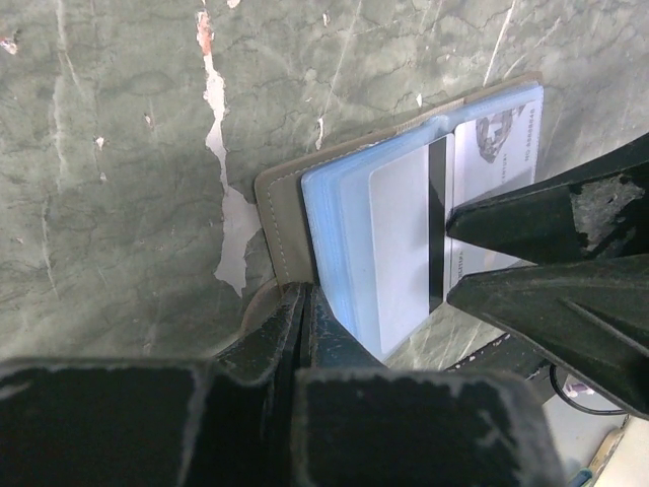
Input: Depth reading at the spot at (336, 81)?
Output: about 134 mm
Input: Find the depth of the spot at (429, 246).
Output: about 175 mm
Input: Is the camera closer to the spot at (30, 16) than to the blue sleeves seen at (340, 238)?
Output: yes
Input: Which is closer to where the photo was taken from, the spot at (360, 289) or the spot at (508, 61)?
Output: the spot at (360, 289)
